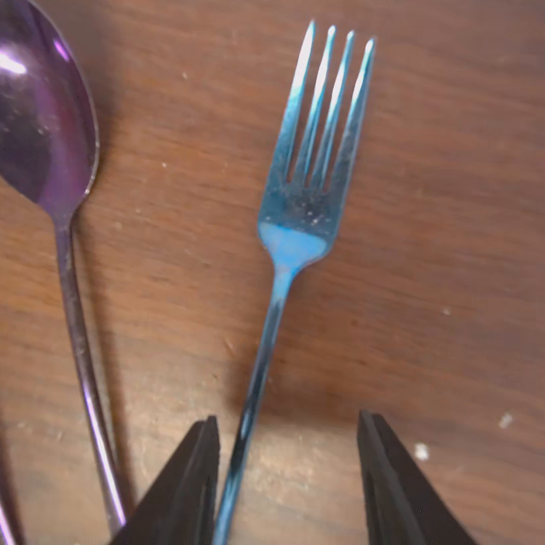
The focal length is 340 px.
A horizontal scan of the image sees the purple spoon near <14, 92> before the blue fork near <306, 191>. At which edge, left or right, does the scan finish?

right

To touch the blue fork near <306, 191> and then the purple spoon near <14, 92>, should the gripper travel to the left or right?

left

